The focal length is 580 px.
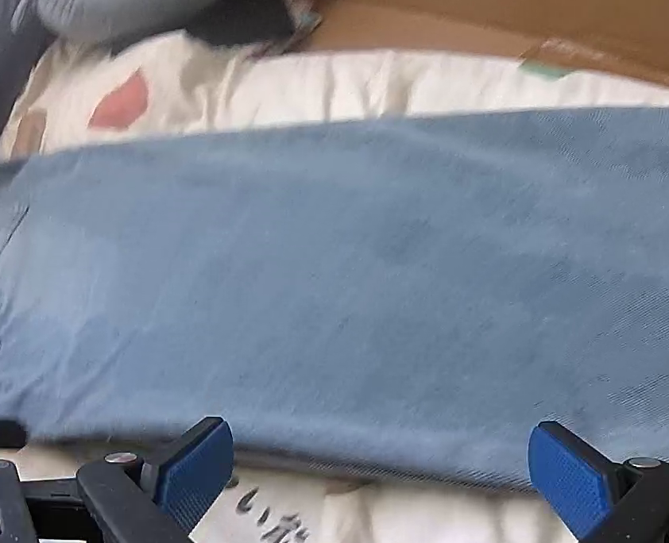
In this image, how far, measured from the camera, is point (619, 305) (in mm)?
241

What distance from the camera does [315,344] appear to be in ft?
0.974

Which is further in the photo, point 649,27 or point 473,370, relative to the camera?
point 649,27

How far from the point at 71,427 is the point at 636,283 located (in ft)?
1.072

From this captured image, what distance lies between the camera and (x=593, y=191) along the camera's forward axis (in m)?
0.288

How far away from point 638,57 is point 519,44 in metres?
0.116

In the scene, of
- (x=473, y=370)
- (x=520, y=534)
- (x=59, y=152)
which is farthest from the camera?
(x=59, y=152)

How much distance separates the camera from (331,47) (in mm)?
596

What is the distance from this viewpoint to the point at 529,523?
20.1 centimetres

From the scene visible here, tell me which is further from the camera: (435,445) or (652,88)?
(652,88)

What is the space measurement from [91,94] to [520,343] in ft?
1.689

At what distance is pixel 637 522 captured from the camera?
0.065 m

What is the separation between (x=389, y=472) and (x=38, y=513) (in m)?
0.182

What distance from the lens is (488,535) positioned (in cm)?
20.4

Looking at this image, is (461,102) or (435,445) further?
(461,102)

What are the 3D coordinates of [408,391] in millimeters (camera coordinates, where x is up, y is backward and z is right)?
(-53, -255, 33)

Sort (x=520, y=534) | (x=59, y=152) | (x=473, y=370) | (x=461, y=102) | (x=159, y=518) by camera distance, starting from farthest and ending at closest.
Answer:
(x=59, y=152), (x=461, y=102), (x=473, y=370), (x=520, y=534), (x=159, y=518)

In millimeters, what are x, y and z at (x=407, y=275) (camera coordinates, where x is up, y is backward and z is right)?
(-2, -300, 37)

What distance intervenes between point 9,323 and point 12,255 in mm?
95

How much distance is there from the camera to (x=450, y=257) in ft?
0.972

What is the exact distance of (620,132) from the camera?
301mm

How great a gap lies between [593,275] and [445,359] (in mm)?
81

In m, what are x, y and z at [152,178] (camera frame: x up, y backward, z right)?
(0.077, -0.463, -0.151)
